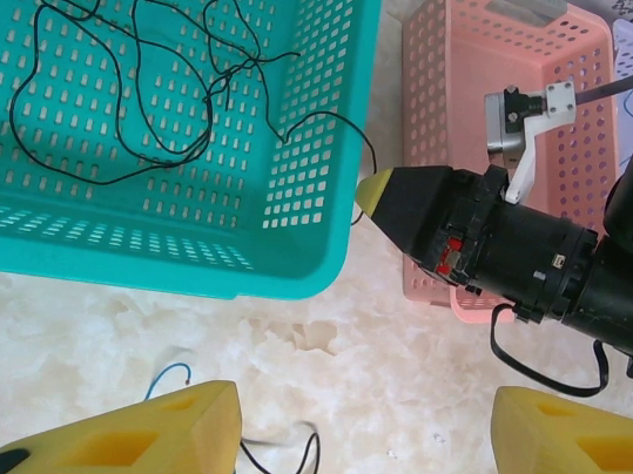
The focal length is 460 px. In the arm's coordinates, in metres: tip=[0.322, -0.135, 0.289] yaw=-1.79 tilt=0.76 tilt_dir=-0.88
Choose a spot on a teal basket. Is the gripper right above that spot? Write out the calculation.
Teal basket: at (249, 219)
Where the gripper would land: (172, 324)
Offset right in the picture ≈ 0.051 m
Offset up in the picture ≈ 0.079 m
Picture right, in the arm's axes = (cos(yaw), sin(yaw)) = (cos(-1.79), sin(-1.79)) = (-0.217, -0.976)
Picture up, in the arm's axes = (-sin(yaw), cos(yaw)) = (0.976, -0.217)
Move = offset right × picture right + offset up × picture up = 0.051 × (-0.217, -0.976) + 0.079 × (0.976, -0.217) = (0.066, -0.067) m
New position = tip + move = (0.322, -0.135) + (0.066, -0.067) = (0.388, -0.202) m
Distance to move = √(0.066² + (-0.067)²) = 0.094 m
Lined up (within 0.02 m)? 0.094 ≥ 0.02, so no
